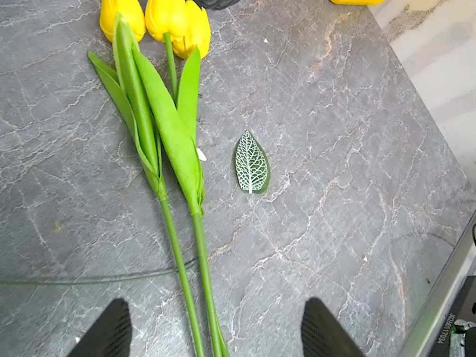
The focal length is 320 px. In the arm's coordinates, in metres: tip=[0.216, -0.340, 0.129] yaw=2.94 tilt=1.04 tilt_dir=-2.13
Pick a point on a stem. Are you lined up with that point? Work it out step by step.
Stem: at (165, 204)
Spot straight below the gripper: (109, 313)
Error right in the picture ~ 0.025 m
Error up in the picture ~ 0.061 m
Picture right, in the arm's axes = (cos(yaw), sin(yaw)) = (cos(2.94), sin(2.94)) = (-0.980, 0.200)
Picture up, in the arm's axes = (-sin(yaw), cos(yaw)) = (-0.200, -0.980)
Move = error right * picture right + error up * picture up = 0.025 * (-0.980, 0.200) + 0.061 * (-0.200, -0.980) = (-0.037, -0.055) m
New position = tip + move = (0.216, -0.340) + (-0.037, -0.055) = (0.179, -0.395) m
Length of the move = sqrt((-0.037)**2 + (-0.055)**2) = 0.066 m
Lined up (within 0.02 m)? 0.066 >= 0.02, so no
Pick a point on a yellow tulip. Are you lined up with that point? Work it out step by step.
Yellow tulip: at (117, 3)
Spot straight below the gripper: (109, 313)
Error right in the picture ~ -0.030 m, ignoring height (the point only appears right of the landing spot because of the viewpoint)
Error up in the picture ~ 0.186 m
Picture right, in the arm's axes = (cos(yaw), sin(yaw)) = (cos(2.94), sin(2.94)) = (-0.980, 0.200)
Picture up, in the arm's axes = (-sin(yaw), cos(yaw)) = (-0.200, -0.980)
Move = error right * picture right + error up * picture up = -0.030 * (-0.980, 0.200) + 0.186 * (-0.200, -0.980) = (-0.008, -0.188) m
New position = tip + move = (0.216, -0.340) + (-0.008, -0.188) = (0.208, -0.528) m
Length of the move = sqrt((-0.008)**2 + (-0.188)**2) = 0.188 m
Lined up (within 0.02 m)? 0.188 >= 0.02, so no
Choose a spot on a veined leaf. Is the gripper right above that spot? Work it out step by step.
Veined leaf: at (250, 160)
Spot straight below the gripper: (109, 313)
Error right in the picture ~ 0.105 m
Error up in the picture ~ 0.109 m
Picture right, in the arm's axes = (cos(yaw), sin(yaw)) = (cos(2.94), sin(2.94)) = (-0.980, 0.200)
Picture up, in the arm's axes = (-sin(yaw), cos(yaw)) = (-0.200, -0.980)
Move = error right * picture right + error up * picture up = 0.105 * (-0.980, 0.200) + 0.109 * (-0.200, -0.980) = (-0.125, -0.086) m
New position = tip + move = (0.216, -0.340) + (-0.125, -0.086) = (0.091, -0.426) m
Length of the move = sqrt((-0.125)**2 + (-0.086)**2) = 0.152 m
Lined up (within 0.02 m)? 0.152 >= 0.02, so no
